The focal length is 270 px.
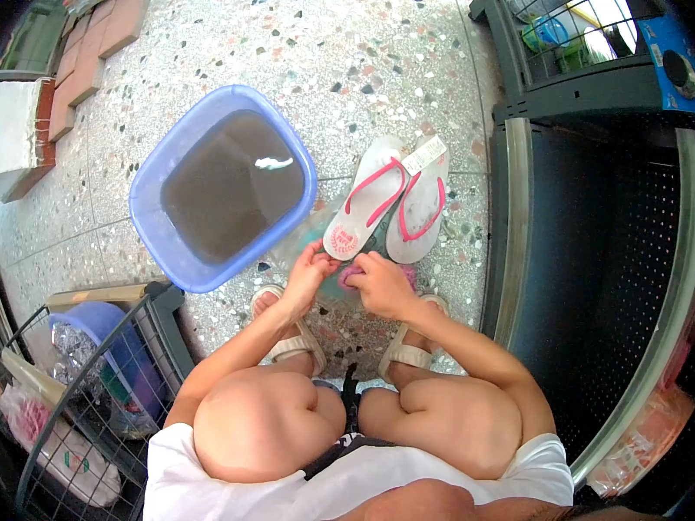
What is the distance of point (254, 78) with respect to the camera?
1.444 ft

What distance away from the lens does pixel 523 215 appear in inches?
15.17

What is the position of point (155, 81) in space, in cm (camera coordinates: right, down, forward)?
(-48.3, -45.5, 42.3)

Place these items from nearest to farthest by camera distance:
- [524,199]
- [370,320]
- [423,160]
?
[524,199] < [423,160] < [370,320]

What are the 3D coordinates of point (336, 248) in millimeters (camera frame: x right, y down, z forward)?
(-18, -21, 468)

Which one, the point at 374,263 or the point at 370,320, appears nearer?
the point at 374,263

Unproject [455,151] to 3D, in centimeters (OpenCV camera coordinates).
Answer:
(22.5, -22.8, 49.1)

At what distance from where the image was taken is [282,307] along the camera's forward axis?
386 millimetres

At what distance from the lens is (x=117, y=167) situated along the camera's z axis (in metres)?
0.479

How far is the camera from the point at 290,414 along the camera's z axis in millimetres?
227

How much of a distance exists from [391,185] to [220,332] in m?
0.535

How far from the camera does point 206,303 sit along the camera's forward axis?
58.7 cm

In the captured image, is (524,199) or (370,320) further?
(370,320)

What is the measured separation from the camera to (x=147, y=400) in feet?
1.188

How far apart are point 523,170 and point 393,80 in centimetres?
30.8

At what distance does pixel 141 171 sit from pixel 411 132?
53.6 centimetres

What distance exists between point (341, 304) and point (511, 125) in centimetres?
49.8

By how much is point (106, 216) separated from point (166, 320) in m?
0.380

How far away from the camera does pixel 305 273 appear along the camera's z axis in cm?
41.1

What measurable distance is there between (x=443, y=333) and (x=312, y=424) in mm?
232

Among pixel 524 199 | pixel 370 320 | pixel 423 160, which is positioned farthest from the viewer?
pixel 370 320

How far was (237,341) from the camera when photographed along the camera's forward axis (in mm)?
346
